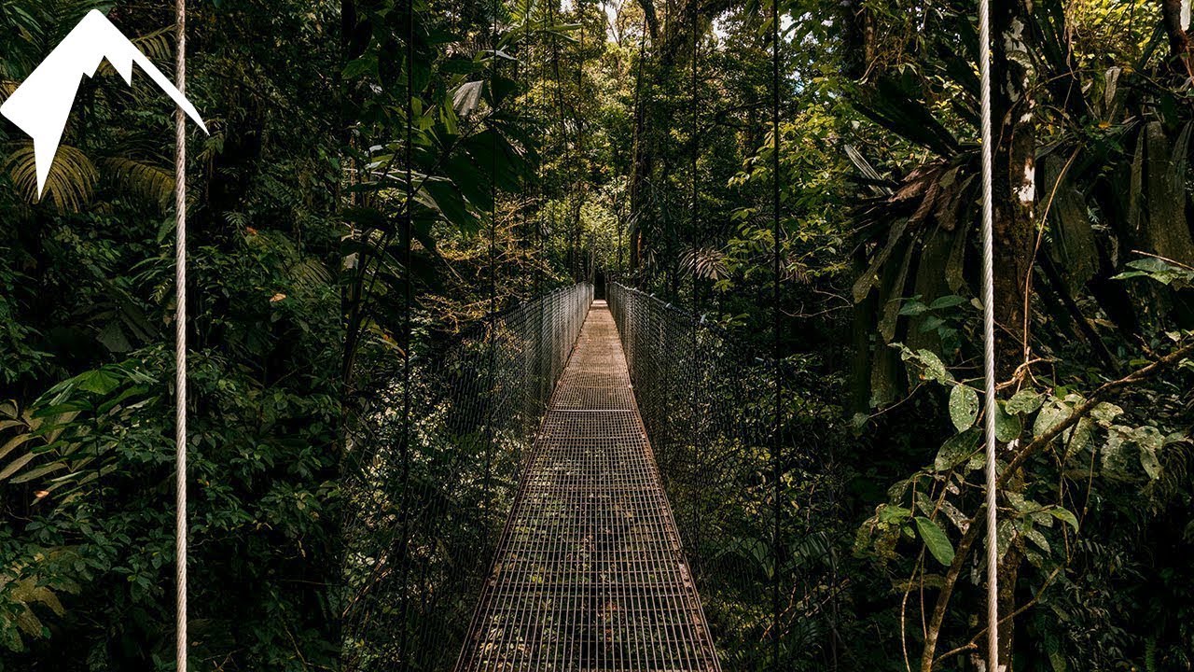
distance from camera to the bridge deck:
253 cm
